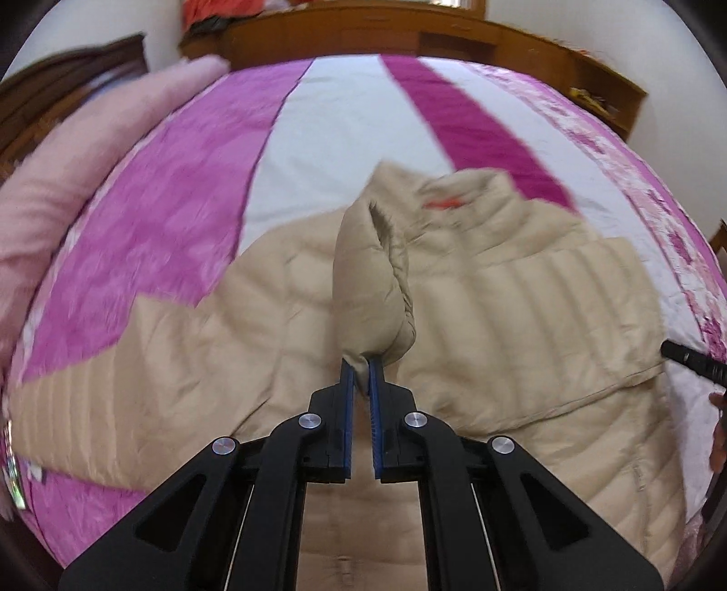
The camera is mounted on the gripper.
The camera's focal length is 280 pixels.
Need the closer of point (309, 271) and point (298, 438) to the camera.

Comparing point (309, 271) and point (298, 438), the smaller distance from the camera belongs to point (298, 438).

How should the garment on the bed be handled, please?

Gently, without pulling hard on the fabric.

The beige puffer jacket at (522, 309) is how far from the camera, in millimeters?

Along the camera's viewing axis, the beige puffer jacket at (522, 309) is 198 millimetres out.

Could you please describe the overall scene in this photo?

A beige quilted jacket is spread out on a bed with pink, white and magenta striped bedding. A black two-fingered gripper is pinching a raised fold of the fabric near the middle. A curved wooden headboard or shelf runs along the far side of the bed.

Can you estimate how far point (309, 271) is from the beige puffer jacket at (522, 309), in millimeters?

Point (309, 271) lies at a distance from the beige puffer jacket at (522, 309) of about 181 millimetres.

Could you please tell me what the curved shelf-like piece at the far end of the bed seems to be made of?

It seems to be wood.

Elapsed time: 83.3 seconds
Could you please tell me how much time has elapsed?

The elapsed time is 83.3 seconds.

